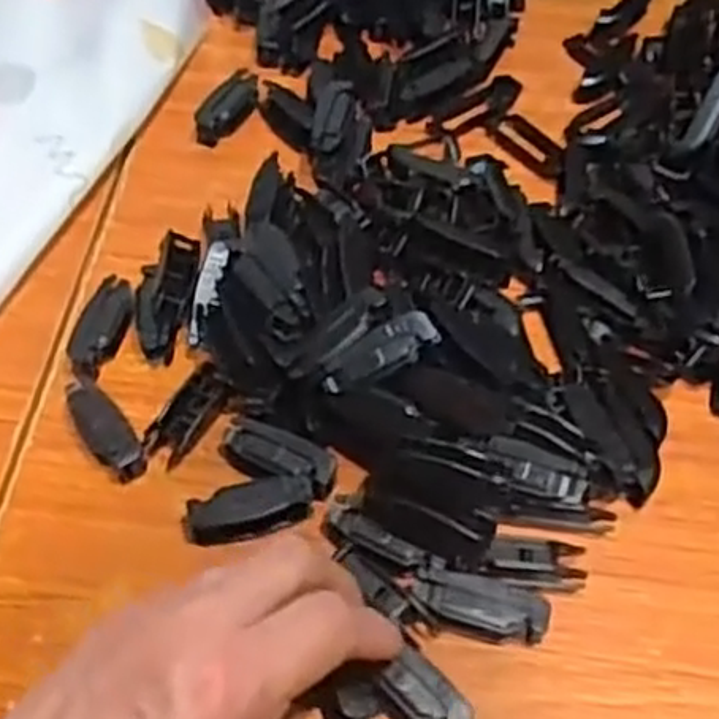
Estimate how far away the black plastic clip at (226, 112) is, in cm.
54.7
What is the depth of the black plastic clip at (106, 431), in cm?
43.2
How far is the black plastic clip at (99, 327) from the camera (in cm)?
46.1
